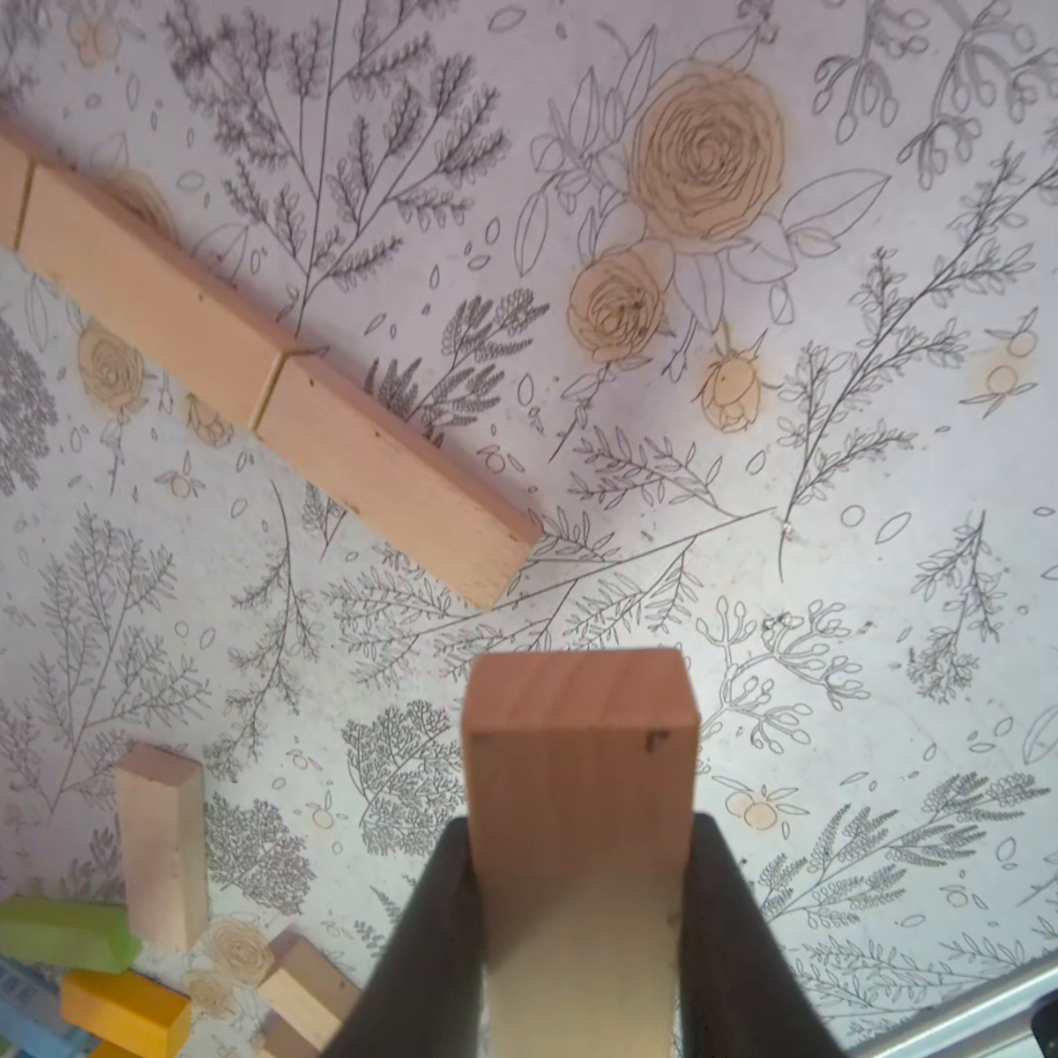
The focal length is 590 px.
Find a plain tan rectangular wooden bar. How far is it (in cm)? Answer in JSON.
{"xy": [579, 725], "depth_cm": 7.7}
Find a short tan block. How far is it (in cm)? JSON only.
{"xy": [309, 994], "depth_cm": 25.9}
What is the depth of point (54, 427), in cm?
22.0
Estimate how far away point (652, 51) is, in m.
0.150
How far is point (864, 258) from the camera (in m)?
0.153
